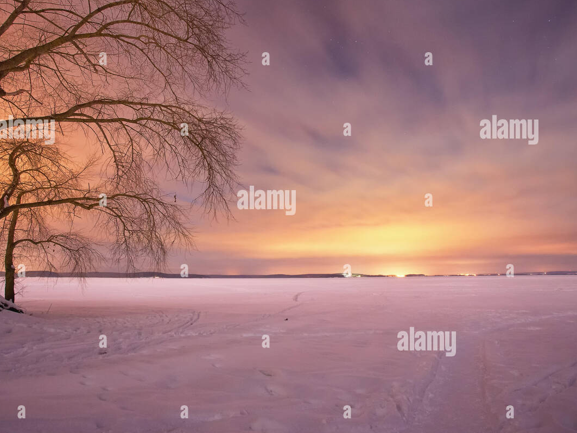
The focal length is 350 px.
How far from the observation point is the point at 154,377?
170 inches

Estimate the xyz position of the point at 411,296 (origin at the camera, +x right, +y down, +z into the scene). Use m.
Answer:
(6.84, 4.49, 19.72)

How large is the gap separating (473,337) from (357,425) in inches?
224

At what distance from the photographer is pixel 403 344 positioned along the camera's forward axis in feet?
22.5

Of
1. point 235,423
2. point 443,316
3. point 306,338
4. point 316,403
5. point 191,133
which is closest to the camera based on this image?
point 235,423

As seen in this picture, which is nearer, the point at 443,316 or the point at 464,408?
the point at 464,408

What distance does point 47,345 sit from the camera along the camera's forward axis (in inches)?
227

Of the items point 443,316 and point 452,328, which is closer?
point 452,328

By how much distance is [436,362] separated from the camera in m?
5.61

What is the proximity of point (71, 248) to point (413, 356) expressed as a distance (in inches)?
365

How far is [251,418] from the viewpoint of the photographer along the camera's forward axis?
3.22m

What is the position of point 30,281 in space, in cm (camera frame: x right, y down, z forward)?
(-3863, 968, 4907)

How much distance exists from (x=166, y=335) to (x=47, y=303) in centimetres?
894

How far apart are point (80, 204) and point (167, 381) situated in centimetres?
659

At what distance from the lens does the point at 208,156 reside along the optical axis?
8.86 m

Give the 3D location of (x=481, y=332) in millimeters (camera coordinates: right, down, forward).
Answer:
(4558, 2753, 8438)

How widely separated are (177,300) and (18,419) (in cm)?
1382

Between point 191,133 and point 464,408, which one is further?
point 191,133

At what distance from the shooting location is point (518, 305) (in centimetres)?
1449

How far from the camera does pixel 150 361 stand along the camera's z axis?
5.08m

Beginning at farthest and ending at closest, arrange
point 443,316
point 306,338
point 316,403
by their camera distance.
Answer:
1. point 443,316
2. point 306,338
3. point 316,403

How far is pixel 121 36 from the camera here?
8230mm

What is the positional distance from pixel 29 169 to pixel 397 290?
77.2 ft
